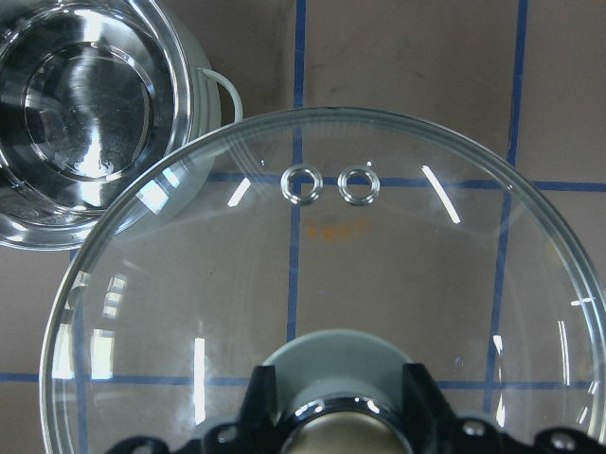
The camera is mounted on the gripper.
(1) Measure how far the surface at (551, 151) and the surface at (502, 57) are from each other. I need it in m. Digits only.
Solution: 0.117
(2) Estimate the distance between the camera and the surface at (61, 122). I need it in m. Digits only.
Solution: 0.428
(3) Please estimate how far the surface at (61, 122) lies from the surface at (286, 295). I need it in m. Digits only.
Solution: 0.282
(4) how far away is the surface at (297, 94) from the camera in this shot
I need it in m. Digits only.
Solution: 0.469
(5) Say the depth of the surface at (551, 151). I need it in m. Digits only.
Solution: 0.483
